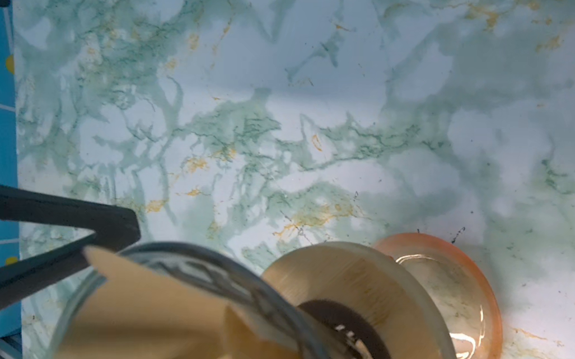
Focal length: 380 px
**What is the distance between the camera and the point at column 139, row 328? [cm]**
Approximately 11.7 centimetres.

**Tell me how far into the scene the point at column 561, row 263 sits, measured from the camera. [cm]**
It's roughly 16.2 centimetres from the lens.

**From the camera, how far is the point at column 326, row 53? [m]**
0.268 metres.

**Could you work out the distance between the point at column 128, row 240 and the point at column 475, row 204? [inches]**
That's roughly 6.8 inches.

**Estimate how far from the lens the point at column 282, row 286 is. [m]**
It's about 0.159 metres away.

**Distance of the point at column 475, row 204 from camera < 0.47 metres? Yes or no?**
Yes

